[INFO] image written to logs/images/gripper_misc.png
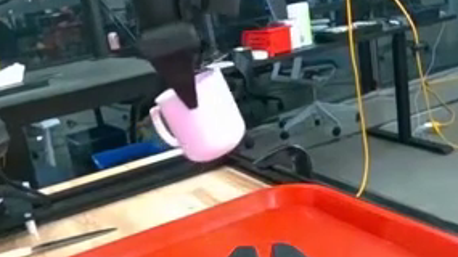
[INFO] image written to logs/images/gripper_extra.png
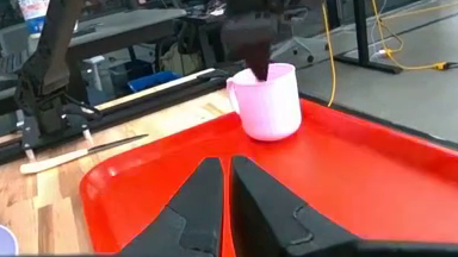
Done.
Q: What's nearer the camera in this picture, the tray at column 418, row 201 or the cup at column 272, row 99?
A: tray
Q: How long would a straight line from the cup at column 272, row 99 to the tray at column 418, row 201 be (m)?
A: 0.21
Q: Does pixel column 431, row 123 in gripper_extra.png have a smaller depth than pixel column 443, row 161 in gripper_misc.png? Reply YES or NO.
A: YES
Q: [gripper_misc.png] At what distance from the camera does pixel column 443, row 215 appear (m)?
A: 2.59
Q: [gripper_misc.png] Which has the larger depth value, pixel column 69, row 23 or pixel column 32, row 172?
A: pixel column 69, row 23
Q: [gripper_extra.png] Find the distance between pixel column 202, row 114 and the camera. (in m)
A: 0.72
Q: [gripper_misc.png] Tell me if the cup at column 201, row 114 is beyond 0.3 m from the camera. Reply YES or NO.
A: YES
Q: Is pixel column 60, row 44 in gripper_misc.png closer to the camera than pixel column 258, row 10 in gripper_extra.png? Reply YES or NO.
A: NO
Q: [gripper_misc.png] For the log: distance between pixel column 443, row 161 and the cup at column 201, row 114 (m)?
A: 3.06
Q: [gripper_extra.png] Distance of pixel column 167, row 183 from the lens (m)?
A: 0.50
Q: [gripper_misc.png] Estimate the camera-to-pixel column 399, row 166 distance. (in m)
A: 3.36
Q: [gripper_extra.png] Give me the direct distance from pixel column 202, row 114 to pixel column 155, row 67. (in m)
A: 3.00
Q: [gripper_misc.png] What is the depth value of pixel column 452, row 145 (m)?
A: 3.51
